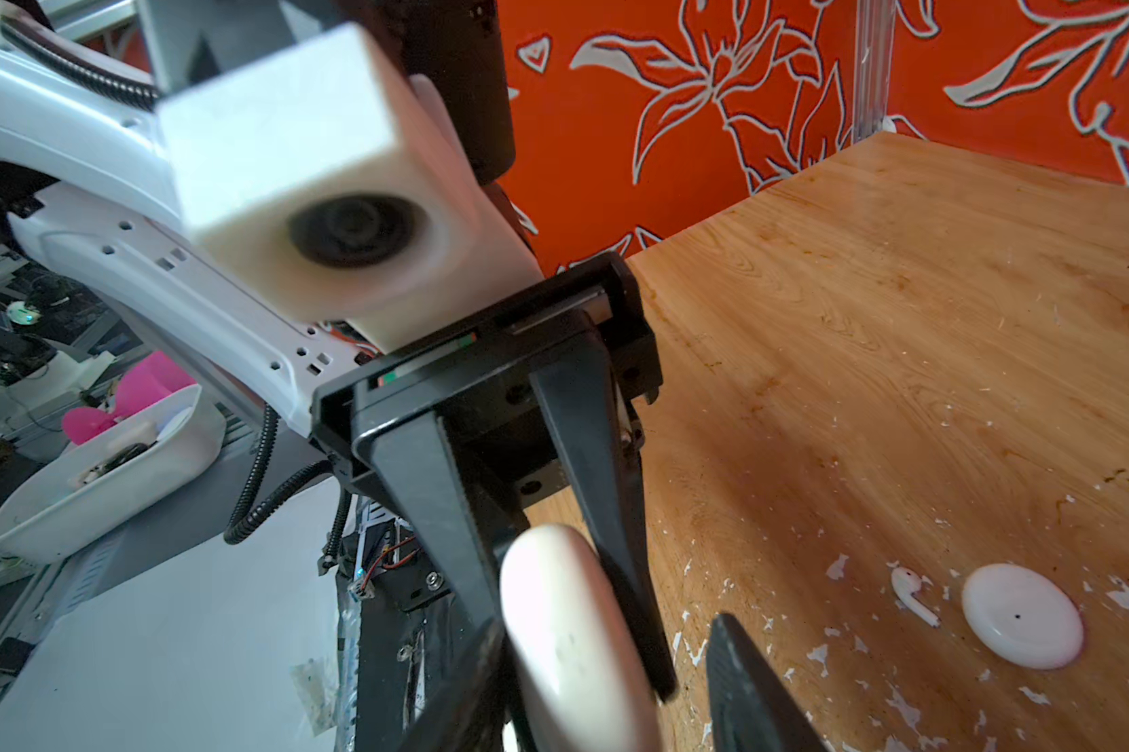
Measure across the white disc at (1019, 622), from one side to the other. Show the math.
Actual span: about 4.8 cm
Edges: (1002, 657), (1043, 576)
Span in pixels = sqrt((1043 - 1002)^2 + (657 - 576)^2) = 91 px
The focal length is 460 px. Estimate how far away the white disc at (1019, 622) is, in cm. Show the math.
Depth = focal length * actual span / span in pixels = 460 * 4.8 / 91 = 24.3 cm
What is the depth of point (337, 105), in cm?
5.7
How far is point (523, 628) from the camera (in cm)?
8.8
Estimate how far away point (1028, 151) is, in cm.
56.2
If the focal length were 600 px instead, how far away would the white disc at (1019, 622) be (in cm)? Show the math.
Depth = focal length * actual span / span in pixels = 600 * 4.8 / 91 = 31.6 cm
